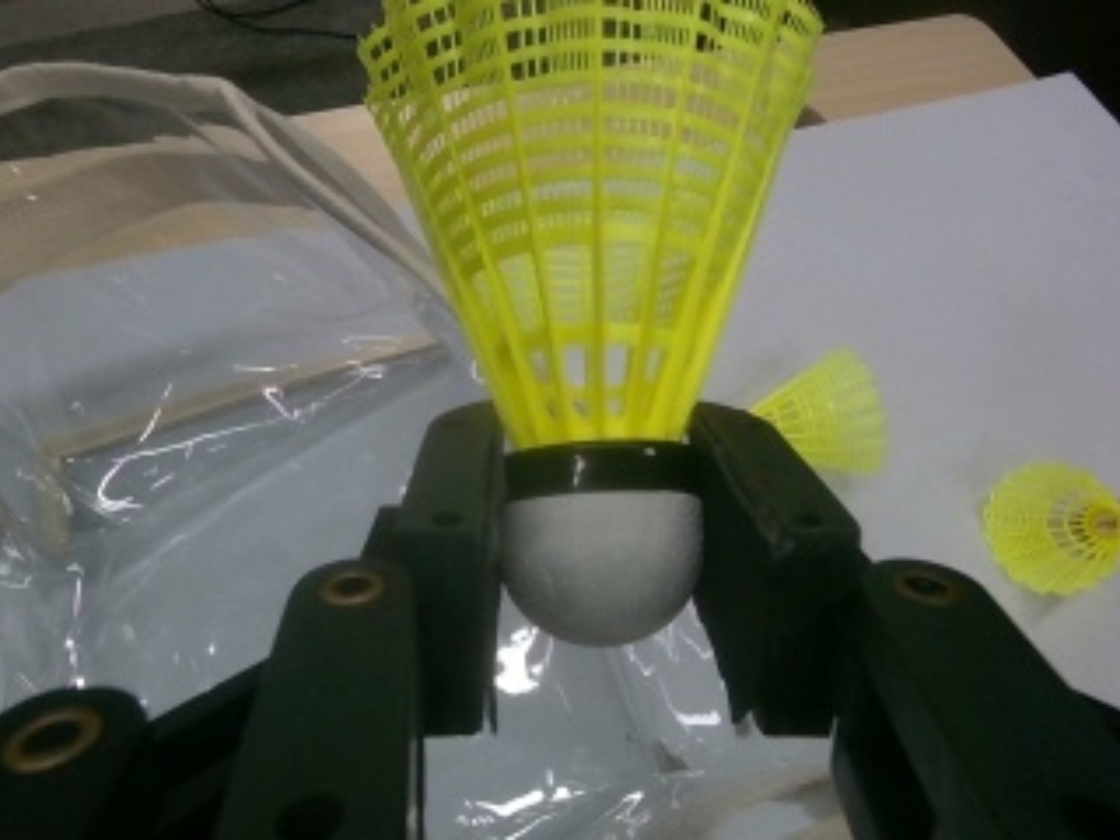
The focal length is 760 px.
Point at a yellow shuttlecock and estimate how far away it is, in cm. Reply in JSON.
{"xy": [1065, 530], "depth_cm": 37.8}
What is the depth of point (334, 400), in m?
0.366
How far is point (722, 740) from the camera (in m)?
0.330
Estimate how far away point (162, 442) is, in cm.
34.4
